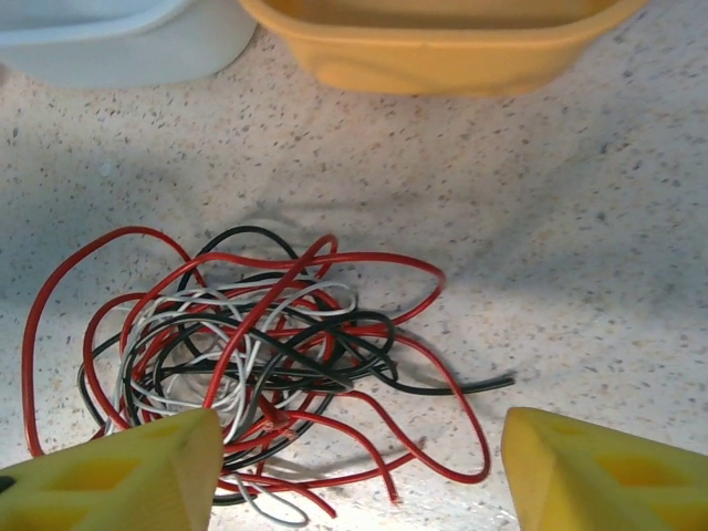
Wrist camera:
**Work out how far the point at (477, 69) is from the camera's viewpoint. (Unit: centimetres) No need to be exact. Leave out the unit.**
16

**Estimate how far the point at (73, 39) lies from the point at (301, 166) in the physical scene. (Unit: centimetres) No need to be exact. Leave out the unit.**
11

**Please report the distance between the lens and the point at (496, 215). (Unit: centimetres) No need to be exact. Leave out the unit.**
20

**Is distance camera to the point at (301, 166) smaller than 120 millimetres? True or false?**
False.

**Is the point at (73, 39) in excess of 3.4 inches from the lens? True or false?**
True.

